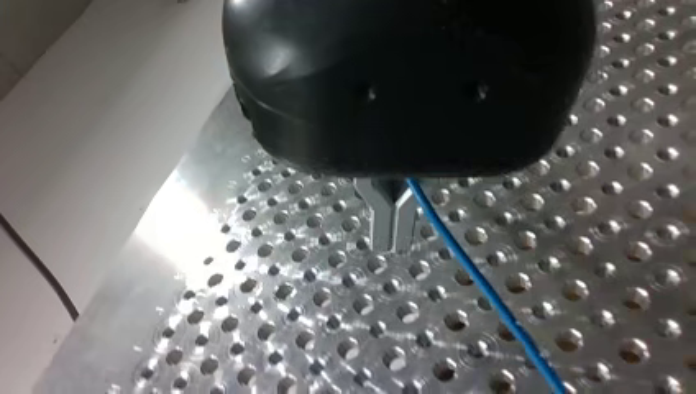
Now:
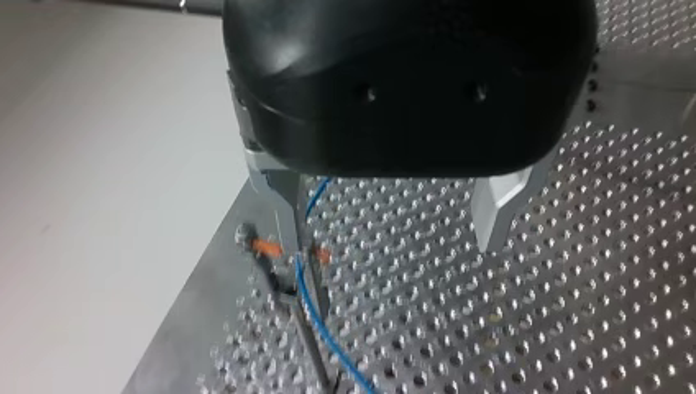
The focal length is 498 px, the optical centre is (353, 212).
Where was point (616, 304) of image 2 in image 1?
out of view
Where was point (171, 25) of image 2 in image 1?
out of view
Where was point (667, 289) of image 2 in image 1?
out of view
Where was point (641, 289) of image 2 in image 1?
out of view
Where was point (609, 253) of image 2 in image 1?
out of view
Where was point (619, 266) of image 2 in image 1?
out of view
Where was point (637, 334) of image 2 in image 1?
out of view
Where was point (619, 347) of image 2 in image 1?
out of view
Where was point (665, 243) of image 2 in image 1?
out of view
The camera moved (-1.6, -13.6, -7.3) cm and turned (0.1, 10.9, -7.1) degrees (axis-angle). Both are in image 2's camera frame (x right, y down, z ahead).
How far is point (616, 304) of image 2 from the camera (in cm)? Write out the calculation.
Match in image 1: out of view, so can't triangulate
Depth by eye: about 34.9 cm
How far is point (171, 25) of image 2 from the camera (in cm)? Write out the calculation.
Match in image 1: out of view, so can't triangulate
Depth by eye: about 65.8 cm
